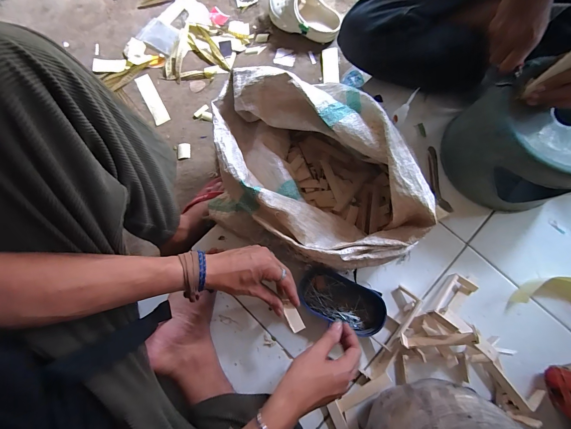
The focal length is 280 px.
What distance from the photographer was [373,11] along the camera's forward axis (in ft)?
1.81

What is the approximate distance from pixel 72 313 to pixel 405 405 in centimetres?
45.3

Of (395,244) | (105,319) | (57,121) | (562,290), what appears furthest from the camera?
(562,290)

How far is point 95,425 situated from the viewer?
332mm

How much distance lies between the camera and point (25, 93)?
0.25 m

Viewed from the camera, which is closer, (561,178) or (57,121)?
(57,121)

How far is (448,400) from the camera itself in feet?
1.29

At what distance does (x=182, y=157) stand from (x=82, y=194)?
1.550 feet

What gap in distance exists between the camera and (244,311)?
54.7 centimetres

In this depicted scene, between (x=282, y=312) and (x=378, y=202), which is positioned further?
(x=378, y=202)

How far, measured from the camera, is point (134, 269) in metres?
0.35

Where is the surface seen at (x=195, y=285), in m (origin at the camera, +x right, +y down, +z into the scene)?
(-0.121, 0.095, 0.380)

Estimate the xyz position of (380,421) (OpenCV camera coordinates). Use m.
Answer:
(0.141, 0.304, 0.417)

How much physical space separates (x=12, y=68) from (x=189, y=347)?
43.2 centimetres

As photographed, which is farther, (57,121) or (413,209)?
(413,209)

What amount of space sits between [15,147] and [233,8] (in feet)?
2.99

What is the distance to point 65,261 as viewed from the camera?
31.6cm

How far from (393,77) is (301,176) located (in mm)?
319

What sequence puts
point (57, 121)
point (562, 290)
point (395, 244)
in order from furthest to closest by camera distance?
point (562, 290) → point (395, 244) → point (57, 121)

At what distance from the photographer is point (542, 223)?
22.76 inches

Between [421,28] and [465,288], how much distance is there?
0.52m

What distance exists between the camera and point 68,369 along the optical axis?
32.0 cm

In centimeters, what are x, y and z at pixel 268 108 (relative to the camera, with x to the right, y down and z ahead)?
(-3.2, -20.0, 53.5)
